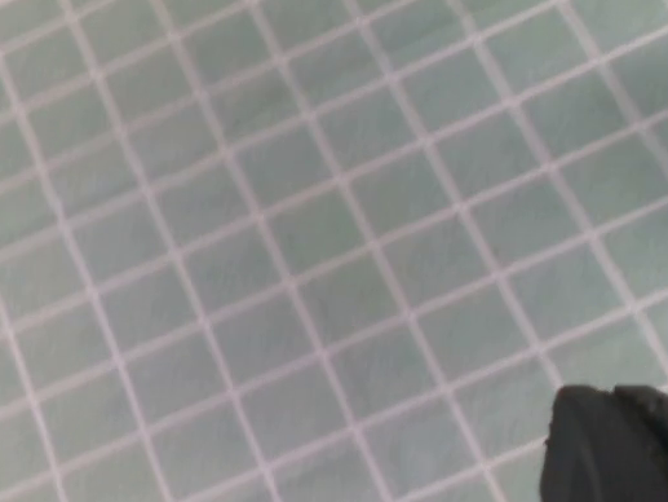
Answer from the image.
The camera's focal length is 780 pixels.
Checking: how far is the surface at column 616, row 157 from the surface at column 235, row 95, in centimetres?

Approximately 17.2 centimetres.

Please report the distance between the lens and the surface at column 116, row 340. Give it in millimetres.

Somewhere near 355 millimetres.

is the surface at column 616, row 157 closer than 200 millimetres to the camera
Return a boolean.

False

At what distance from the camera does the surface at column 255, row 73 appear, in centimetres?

Around 36.9 centimetres.

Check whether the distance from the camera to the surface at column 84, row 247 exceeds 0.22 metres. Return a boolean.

True

